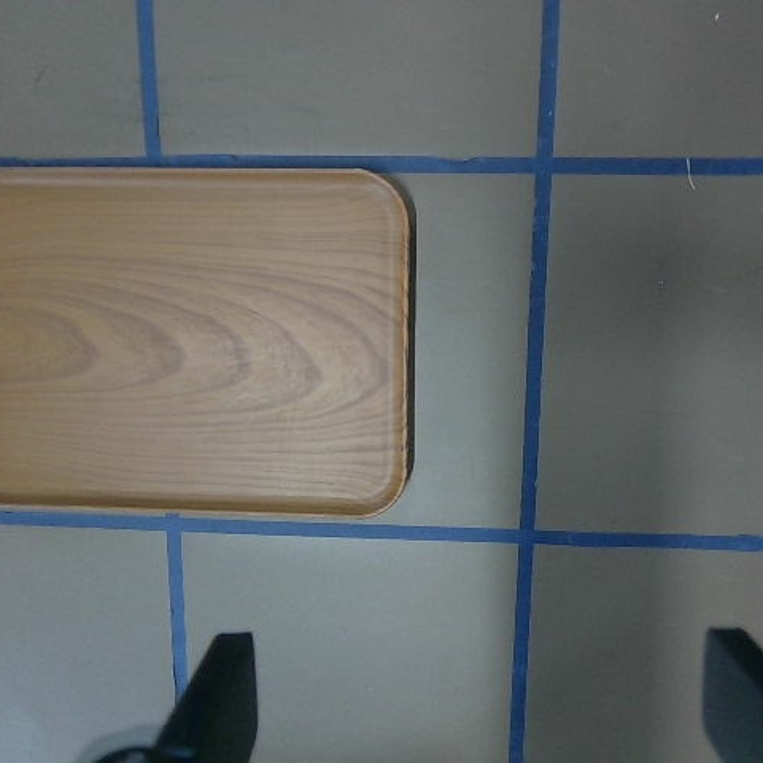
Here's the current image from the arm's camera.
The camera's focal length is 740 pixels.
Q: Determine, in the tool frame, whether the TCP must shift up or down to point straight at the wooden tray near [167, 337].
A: up
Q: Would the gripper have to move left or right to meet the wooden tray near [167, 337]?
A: left
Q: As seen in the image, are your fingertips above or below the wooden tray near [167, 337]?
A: below
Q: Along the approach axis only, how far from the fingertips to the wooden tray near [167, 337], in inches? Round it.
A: 13
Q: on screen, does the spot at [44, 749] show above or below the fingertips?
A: below
